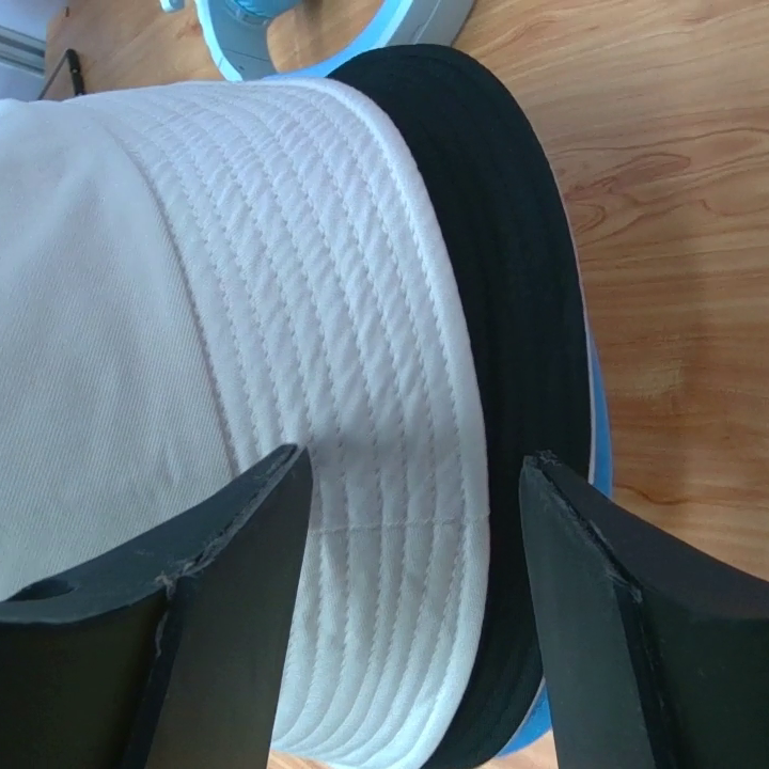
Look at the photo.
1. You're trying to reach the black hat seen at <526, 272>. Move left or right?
right
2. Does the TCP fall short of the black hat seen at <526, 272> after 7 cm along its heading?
no
